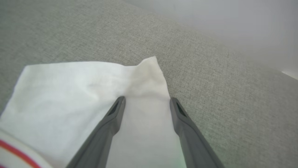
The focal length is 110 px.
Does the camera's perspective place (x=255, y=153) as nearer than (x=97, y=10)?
Yes

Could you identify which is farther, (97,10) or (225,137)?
(97,10)

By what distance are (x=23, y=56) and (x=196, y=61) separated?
0.677 feet

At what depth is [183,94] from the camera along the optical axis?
0.408ft

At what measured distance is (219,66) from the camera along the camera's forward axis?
148mm

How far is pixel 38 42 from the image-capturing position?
0.132m

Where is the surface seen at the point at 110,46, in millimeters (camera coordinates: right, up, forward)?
(-47, 46, 139)

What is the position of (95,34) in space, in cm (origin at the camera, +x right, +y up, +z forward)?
(-6.7, 6.3, 14.4)

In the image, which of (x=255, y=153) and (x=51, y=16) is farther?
(x=51, y=16)

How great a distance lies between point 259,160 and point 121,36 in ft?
0.678

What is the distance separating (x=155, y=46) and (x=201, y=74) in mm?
67

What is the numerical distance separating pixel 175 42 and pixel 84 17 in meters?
0.129

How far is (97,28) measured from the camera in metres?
0.148

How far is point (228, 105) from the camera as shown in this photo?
127 mm

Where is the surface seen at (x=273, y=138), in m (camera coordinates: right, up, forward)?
(0.140, -0.061, 0.120)

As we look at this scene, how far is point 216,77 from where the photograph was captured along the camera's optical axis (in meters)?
0.140

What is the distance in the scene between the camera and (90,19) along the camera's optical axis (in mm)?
153

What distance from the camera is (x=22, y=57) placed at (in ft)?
0.406

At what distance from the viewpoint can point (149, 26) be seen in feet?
0.527

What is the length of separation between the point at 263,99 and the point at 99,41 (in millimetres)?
216

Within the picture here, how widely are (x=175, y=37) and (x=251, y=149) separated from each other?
0.512 feet
